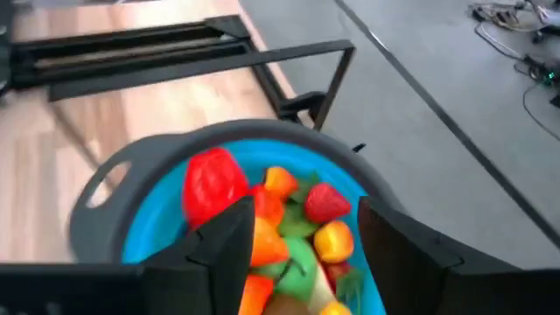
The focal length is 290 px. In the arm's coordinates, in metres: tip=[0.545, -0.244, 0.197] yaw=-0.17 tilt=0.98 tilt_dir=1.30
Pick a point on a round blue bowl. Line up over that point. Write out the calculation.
Round blue bowl: pixel (157, 159)
Going straight down, the gripper lands at: (274, 271)
Gap right in the image ≈ -0.085 m
Gap up in the image ≈ 0.066 m
Image right, in the arm's axes = (cos(yaw), sin(yaw)) = (cos(-0.17), sin(-0.17)) = (0.986, -0.169)
Image up, in the arm's axes = (-sin(yaw), cos(yaw)) = (0.169, 0.986)
Move = gap right × image right + gap up × image up = -0.085 × (0.986, -0.169) + 0.066 × (0.169, 0.986) = (-0.073, 0.079) m
Target = tip + move = (0.545, -0.244) + (-0.073, 0.079) = (0.472, -0.165) m
Length of the move = √((-0.073)² + 0.079²) = 0.108 m
Lined up already (within 0.02 m)? 0.108 ≥ 0.02, so no
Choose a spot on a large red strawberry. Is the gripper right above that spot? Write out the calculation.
Large red strawberry: pixel (213, 185)
Going straight down, the gripper lands at: (274, 271)
Gap right in the image ≈ -0.047 m
Gap up in the image ≈ 0.054 m
Image right, in the arm's axes = (cos(yaw), sin(yaw)) = (cos(-0.17), sin(-0.17)) = (0.986, -0.169)
Image up, in the arm's axes = (-sin(yaw), cos(yaw)) = (0.169, 0.986)
Move = gap right × image right + gap up × image up = -0.047 × (0.986, -0.169) + 0.054 × (0.169, 0.986) = (-0.037, 0.061) m
Target = tip + move = (0.545, -0.244) + (-0.037, 0.061) = (0.508, -0.183) m
Length of the move = √((-0.037)² + 0.061²) = 0.071 m
Lined up (within 0.02 m)? 0.071 ≥ 0.02, so no
